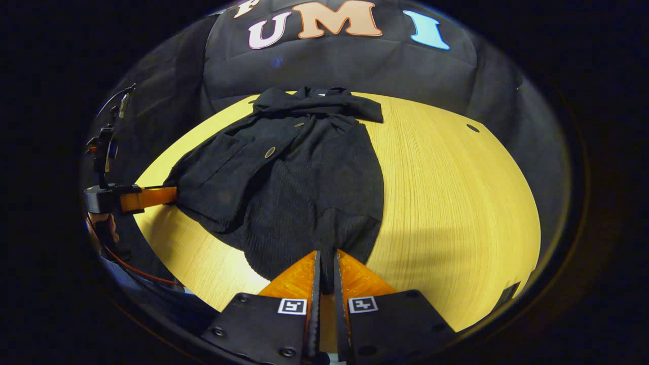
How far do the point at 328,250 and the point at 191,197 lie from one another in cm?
20.5

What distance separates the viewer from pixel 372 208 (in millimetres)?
170

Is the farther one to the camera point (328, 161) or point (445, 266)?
point (328, 161)

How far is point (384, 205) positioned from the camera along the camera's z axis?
0.175 meters

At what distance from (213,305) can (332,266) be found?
0.437 ft

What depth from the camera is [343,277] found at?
0.320ft

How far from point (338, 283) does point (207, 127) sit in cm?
58.0

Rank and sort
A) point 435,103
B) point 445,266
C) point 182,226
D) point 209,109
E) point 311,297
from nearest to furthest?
point 311,297 < point 445,266 < point 182,226 < point 435,103 < point 209,109

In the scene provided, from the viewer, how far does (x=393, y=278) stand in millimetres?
122

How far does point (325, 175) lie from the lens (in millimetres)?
201

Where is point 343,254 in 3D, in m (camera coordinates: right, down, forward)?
(0.019, 0.052, 0.129)

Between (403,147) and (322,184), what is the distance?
17.2cm

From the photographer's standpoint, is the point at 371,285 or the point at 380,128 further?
the point at 380,128

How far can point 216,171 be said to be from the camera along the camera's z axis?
0.215m

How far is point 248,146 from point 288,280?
0.770 feet

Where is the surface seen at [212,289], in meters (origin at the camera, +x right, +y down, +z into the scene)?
(-0.110, 0.105, 0.118)

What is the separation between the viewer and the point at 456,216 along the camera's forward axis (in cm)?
15.4

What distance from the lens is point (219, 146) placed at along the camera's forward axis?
0.839ft

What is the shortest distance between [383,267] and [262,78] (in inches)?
38.80

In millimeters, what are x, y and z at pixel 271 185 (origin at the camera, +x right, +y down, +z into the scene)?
(-58, -18, 192)

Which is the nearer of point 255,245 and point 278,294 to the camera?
point 278,294

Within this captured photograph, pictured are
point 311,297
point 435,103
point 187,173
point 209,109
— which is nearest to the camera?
point 311,297

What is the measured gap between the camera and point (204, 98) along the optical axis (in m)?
0.750
